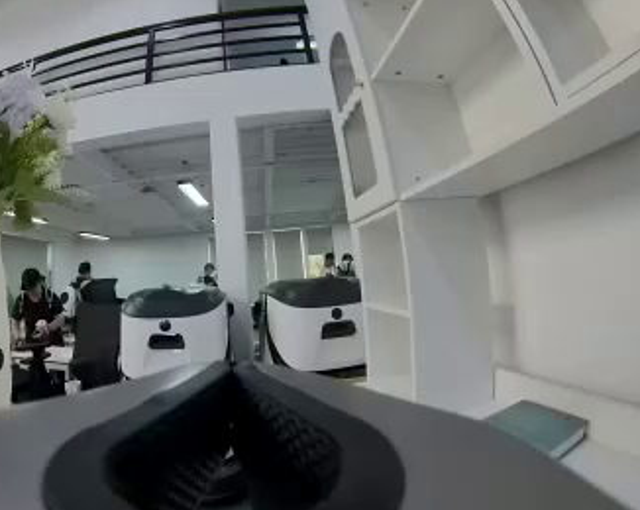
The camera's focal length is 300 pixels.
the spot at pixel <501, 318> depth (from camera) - 0.8 meters
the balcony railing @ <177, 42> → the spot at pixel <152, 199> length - 2.2 meters
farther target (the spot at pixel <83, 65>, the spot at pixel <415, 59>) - the spot at pixel <83, 65>
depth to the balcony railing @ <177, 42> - 2.1 meters
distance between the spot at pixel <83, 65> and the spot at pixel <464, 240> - 3.4 meters
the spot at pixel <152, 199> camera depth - 3.6 meters
